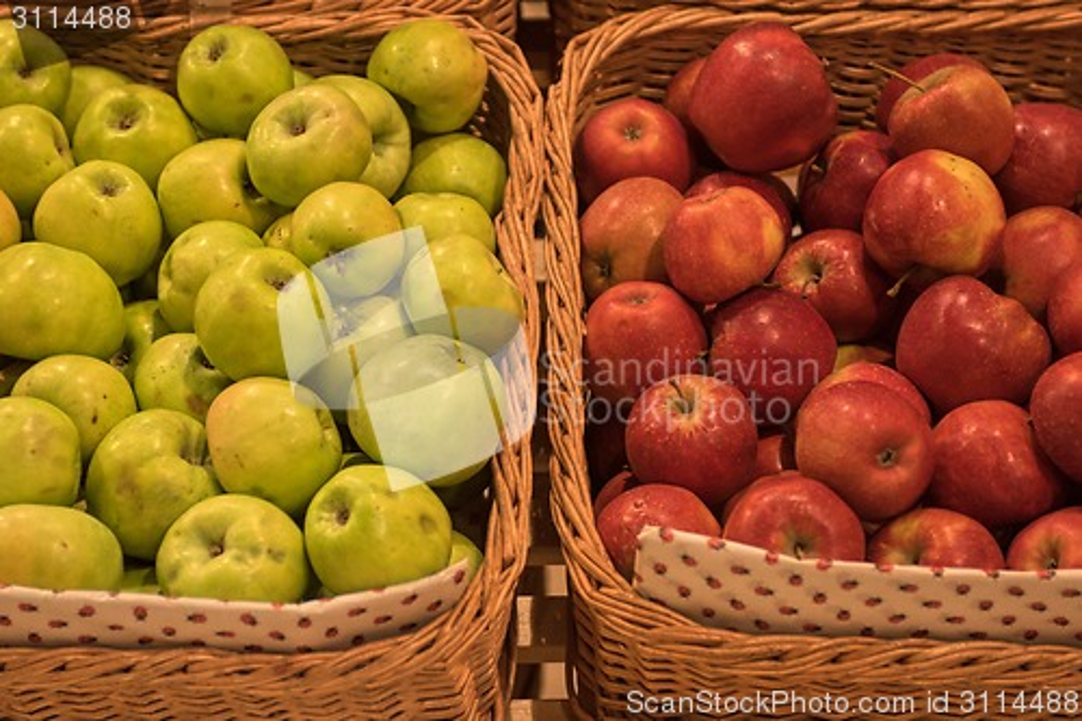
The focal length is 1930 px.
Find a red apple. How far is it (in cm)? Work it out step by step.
Position in the image: (970, 345)
Edge pixels: (899, 330), (1048, 360)
Apparent size = √((1048 - 899)² + (360 - 330)²) = 152 px
Real size ≈ 7.7 cm
Depth = focal length · real size / apparent size = 1930 · 7.7 / 152 = 97.8 cm
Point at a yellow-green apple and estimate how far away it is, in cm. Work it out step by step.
Position in the image: (431, 408)
Edge pixels: (353, 395), (511, 423)
Apparent size = √((511 - 353)² + (423 - 395)²) = 160 px
Real size ≈ 7.7 cm
Depth = focal length · real size / apparent size = 1930 · 7.7 / 160 = 92.9 cm
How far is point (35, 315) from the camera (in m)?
0.964
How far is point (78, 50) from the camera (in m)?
1.132
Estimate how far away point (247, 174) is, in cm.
105.2
